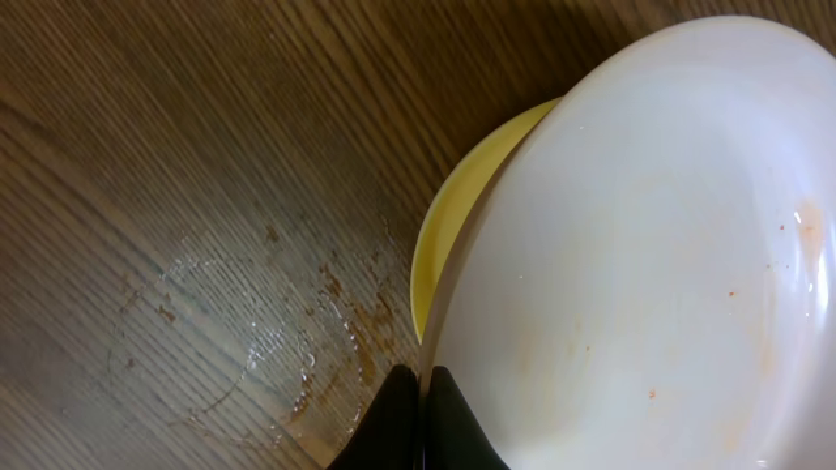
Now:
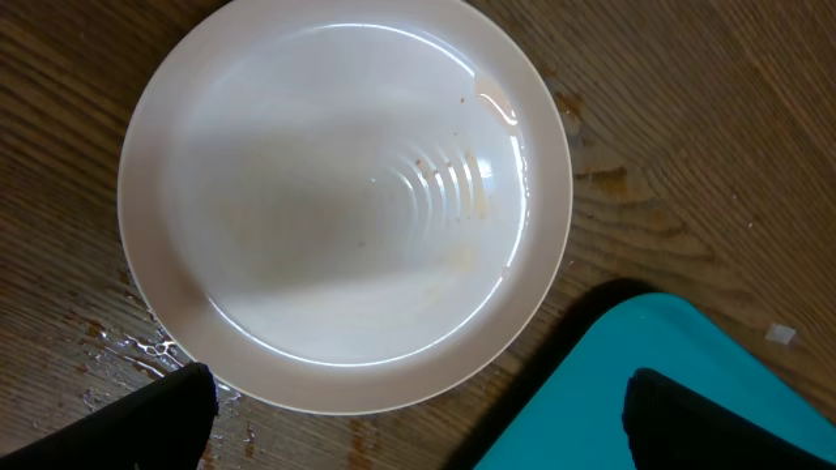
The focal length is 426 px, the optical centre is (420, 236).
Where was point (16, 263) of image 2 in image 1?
[310, 215]
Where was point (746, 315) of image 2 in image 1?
out of view
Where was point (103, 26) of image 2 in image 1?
[459, 69]
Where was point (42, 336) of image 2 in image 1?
[297, 276]
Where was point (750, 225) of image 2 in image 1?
out of view
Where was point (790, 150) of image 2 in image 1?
out of view
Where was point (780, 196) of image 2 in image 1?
out of view
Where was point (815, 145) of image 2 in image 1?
out of view
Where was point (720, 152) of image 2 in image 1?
out of view
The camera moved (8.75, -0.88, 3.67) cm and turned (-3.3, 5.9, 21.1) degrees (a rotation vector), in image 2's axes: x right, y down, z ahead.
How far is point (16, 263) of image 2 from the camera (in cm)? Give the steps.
In image 1: (310, 215)
Lens distortion: small
Corrected for the turn = (310, 215) rotated by (3.3, -5.9, -21.1) degrees = (258, 240)
Parallax in x = 258 - 16 = 242 px
Pixels from centre = 258 - 420 = -162 px
Depth = (focal length · move right - pixels from centre · move ahead) / parallax = (426 · 8.75 - (-162) · 3.67) / 242 = (3727.5 - (-594.54)) / 242 = 4322.04 / 242 = 17.9 cm
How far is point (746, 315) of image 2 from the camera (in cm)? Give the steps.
In image 1: out of view, so can't triangulate
Depth ≈ 28.8 cm
